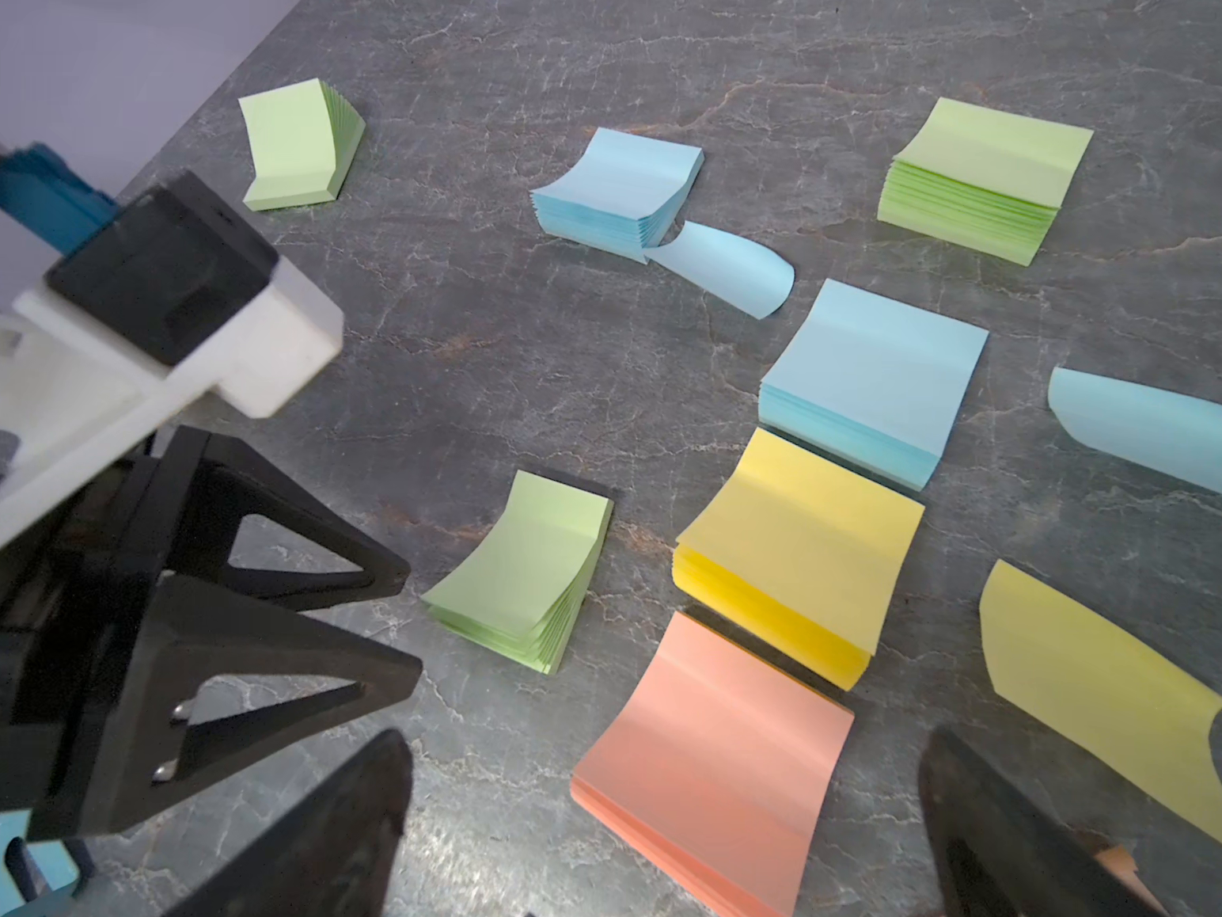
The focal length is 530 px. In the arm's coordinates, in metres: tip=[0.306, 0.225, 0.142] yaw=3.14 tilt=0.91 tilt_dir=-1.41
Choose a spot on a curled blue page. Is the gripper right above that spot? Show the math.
Curled blue page: pixel (1174, 433)
Spot straight below the gripper: (727, 746)
Gap right in the image ≈ 0.182 m
Gap up in the image ≈ 0.106 m
Image right, in the arm's axes = (cos(yaw), sin(yaw)) = (cos(3.14), sin(3.14)) = (-1.000, 0.002)
Image up, in the arm's axes = (-sin(yaw), cos(yaw)) = (-0.002, -1.000)
Move = gap right × image right + gap up × image up = 0.182 × (-1.000, 0.002) + 0.106 × (-0.002, -1.000) = (-0.182, -0.106) m
New position = tip + move = (0.306, 0.225) + (-0.182, -0.106) = (0.124, 0.119) m
Distance to move = √((-0.182)² + (-0.106)²) = 0.211 m
Lined up (within 0.02 m)? 0.211 ≥ 0.02, so no
